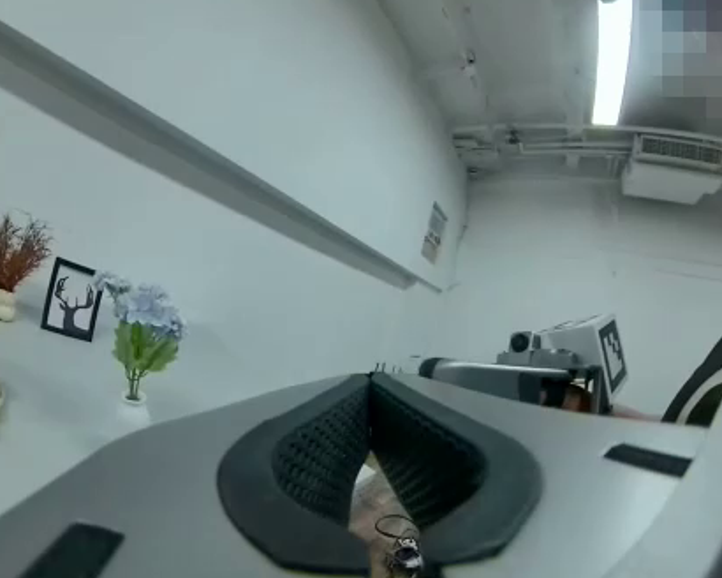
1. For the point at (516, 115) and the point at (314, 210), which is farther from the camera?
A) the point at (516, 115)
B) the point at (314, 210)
A) the point at (516, 115)
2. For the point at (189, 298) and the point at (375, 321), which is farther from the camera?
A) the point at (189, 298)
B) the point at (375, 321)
B) the point at (375, 321)
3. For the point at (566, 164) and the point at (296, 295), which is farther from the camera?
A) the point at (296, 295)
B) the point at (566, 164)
B) the point at (566, 164)
